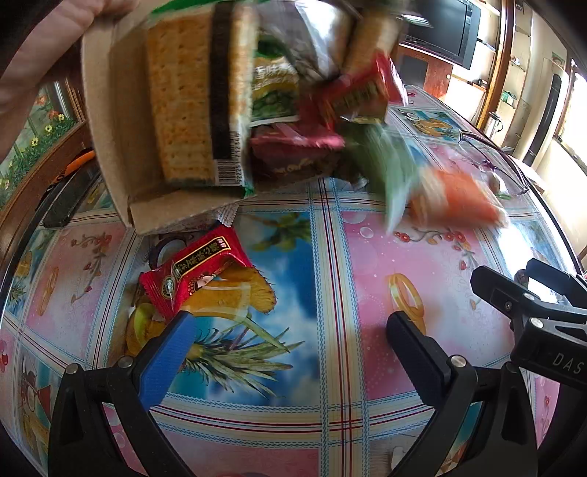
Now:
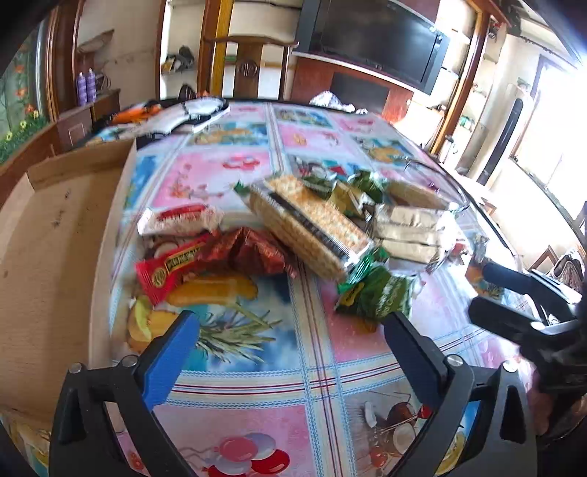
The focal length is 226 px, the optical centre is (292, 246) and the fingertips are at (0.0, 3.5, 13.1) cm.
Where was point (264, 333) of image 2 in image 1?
[279, 359]
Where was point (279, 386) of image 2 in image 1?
[291, 426]
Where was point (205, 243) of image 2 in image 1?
[218, 238]
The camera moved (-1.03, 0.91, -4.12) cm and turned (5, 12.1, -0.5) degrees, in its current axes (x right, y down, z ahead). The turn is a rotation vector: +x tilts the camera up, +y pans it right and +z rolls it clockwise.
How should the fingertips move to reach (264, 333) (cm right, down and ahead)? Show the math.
Same point in image 1: (279, 359)
Lens distortion: small
Corrected for the turn = (279, 359) rotated by (-5, -12.1, 0.5) degrees = (227, 389)
Parallax in y = 389 - 333 = 56 px
Pixels from centre = 389 - 246 = 143 px
Depth = (focal length * move down - pixels from centre * move ahead) / parallax = (226 * 0.91 - 143 * (-4.12)) / 56 = (205.66 - (-589.16)) / 56 = 794.82 / 56 = 14.2 cm
Right of the camera ≈ -1.8 cm
Down from the camera ≈ 5.8 cm
Offset = (right, down, depth) - fingertips = (-1.8, 5.8, 14.2) - (0.0, 3.5, 13.1) = (-1.8, 2.3, 1.1) cm
Between the fingers? no
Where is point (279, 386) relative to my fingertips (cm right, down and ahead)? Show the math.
Same point in image 1: (291, 426)
Lens distortion: too large to triangulate
Depth ≈ 11.2 cm
Right of the camera ≈ -0.7 cm
Down from the camera ≈ 8.1 cm
Offset = (right, down, depth) - fingertips = (-0.7, 8.1, 11.2) - (0.0, 3.5, 13.1) = (-0.7, 4.6, -1.9) cm
Between the fingers? no
